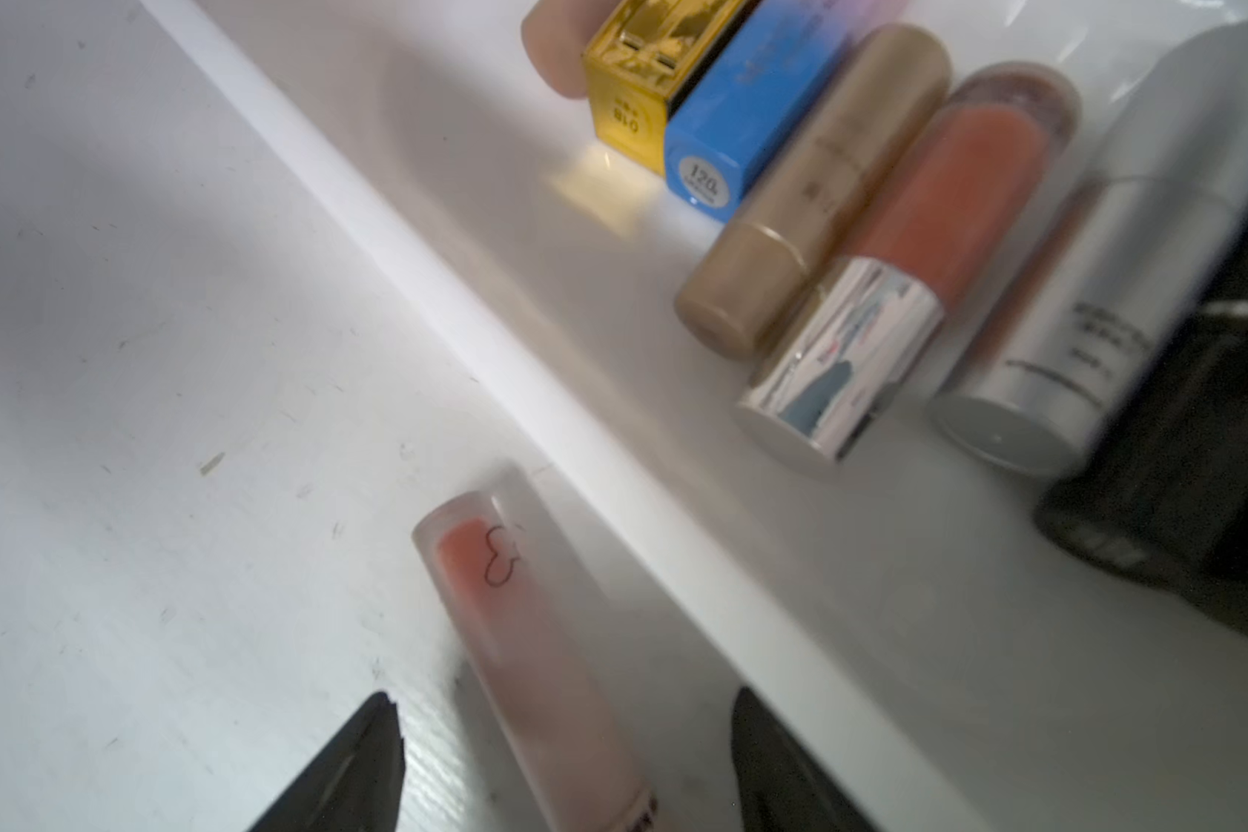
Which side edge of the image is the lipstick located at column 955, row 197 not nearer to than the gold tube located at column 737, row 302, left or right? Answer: left
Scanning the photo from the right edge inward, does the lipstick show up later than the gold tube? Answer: no
